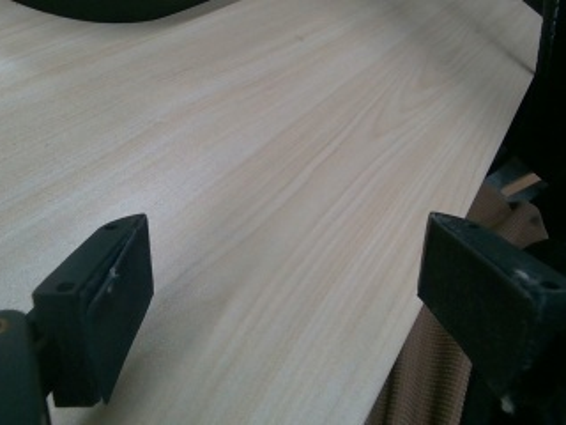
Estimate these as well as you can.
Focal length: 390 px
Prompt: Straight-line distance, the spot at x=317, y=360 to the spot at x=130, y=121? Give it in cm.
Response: 12.8

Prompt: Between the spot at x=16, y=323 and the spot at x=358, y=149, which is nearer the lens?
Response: spot at x=16, y=323

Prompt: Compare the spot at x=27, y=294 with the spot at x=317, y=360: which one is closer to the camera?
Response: spot at x=27, y=294

